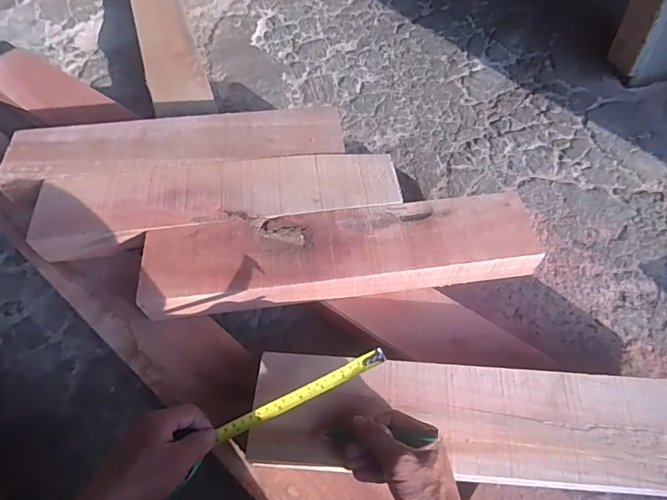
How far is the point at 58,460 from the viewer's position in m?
0.618

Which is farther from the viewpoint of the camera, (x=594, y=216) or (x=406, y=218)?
(x=594, y=216)

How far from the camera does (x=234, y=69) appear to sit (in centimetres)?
106.7

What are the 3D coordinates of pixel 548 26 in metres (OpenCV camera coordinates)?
(0.524, -0.545, 1.099)

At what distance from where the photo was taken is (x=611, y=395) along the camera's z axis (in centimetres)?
52.9

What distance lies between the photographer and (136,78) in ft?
3.429

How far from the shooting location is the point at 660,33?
2.776ft

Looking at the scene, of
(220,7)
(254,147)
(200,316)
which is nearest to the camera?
(200,316)

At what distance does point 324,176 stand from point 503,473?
0.472 metres

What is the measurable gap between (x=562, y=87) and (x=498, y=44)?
0.653ft

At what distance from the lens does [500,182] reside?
33.88 inches

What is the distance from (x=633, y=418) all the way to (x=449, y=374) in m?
0.210

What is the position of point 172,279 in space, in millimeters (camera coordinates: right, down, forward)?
(-223, 41, 623)

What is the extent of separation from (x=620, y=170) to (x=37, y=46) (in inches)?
53.35

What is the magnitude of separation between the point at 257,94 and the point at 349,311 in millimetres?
600

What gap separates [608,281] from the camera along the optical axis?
73.7cm

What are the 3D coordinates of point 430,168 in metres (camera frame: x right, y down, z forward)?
(0.190, -0.160, 0.888)

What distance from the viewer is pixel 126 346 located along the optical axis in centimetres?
63.2

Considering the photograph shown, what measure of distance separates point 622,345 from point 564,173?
345mm

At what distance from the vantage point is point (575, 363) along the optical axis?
2.180 ft

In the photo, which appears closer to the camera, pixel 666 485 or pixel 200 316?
pixel 666 485

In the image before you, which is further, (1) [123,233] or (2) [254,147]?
(2) [254,147]

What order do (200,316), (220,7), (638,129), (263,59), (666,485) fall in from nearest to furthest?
(666,485)
(200,316)
(638,129)
(263,59)
(220,7)
